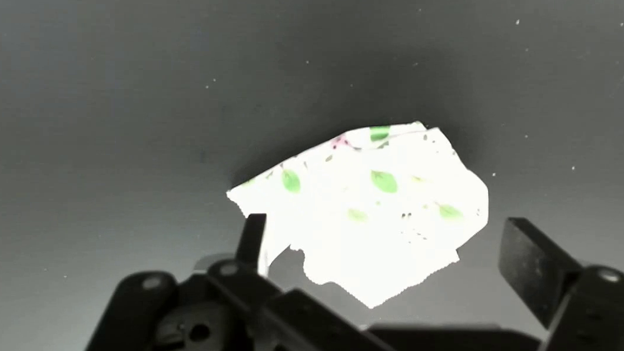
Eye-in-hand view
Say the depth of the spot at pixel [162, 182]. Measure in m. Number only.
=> 0.316
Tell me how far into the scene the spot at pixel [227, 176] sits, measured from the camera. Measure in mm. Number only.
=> 306
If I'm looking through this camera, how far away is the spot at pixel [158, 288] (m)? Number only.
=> 0.104
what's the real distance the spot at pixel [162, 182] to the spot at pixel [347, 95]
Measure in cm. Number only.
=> 15.2
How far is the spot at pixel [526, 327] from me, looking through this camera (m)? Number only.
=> 0.360
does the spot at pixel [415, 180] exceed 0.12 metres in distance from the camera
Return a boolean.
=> true
